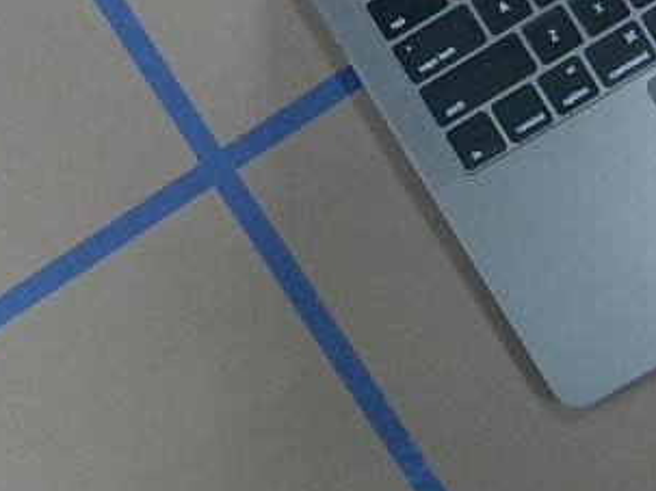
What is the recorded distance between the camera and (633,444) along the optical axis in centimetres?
37.9

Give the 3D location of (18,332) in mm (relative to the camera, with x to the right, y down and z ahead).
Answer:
(-119, 33, 380)

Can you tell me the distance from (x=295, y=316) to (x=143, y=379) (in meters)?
0.063

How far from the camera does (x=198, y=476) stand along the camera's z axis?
0.381 meters

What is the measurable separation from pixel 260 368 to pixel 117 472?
68 mm

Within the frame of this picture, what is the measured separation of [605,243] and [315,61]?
0.126 meters

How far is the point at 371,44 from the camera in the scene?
14.71 inches

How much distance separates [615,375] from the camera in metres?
0.377

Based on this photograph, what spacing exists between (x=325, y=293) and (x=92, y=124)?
0.110 meters

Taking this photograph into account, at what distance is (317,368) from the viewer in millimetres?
380

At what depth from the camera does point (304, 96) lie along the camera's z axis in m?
0.379

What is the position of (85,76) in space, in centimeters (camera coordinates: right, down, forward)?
(-9.3, -6.5, 37.9)

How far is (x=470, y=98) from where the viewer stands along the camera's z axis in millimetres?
373

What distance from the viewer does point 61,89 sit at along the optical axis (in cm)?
37.9

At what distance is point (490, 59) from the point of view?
0.373m

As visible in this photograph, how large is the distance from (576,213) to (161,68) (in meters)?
0.164

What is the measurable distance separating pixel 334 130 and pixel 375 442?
0.118 m

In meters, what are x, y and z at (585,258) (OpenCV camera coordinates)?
(0.093, 0.005, 0.375)
